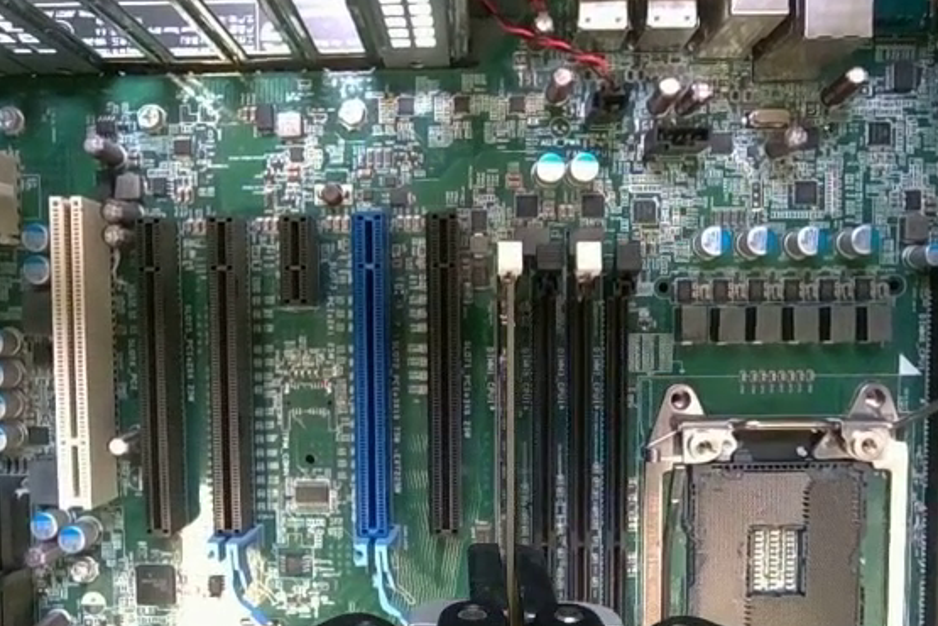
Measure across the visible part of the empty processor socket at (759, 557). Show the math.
Real size ~ 4.9 cm
Edge pixels: (690, 557), (859, 557)
Size in the image = 859 - 690 = 169 px
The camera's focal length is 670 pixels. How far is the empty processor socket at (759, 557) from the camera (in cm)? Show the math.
Distance = focal length * real size / size in the image = 670 * 4.9 / 169 = 19.4 cm
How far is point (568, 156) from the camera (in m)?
0.189
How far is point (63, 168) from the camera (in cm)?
19.1
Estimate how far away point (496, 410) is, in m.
0.192
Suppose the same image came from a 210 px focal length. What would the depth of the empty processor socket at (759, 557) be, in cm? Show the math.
Distance = focal length * real size / size in the image = 210 * 4.9 / 169 = 6.1 cm
